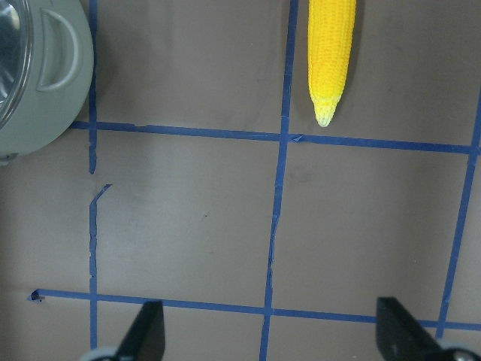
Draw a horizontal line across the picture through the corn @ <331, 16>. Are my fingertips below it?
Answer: yes
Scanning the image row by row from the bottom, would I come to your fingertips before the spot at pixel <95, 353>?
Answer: no
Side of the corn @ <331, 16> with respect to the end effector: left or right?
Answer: right
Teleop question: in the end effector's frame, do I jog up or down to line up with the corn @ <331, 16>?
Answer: up
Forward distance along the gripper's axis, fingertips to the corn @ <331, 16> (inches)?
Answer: around 9.0in
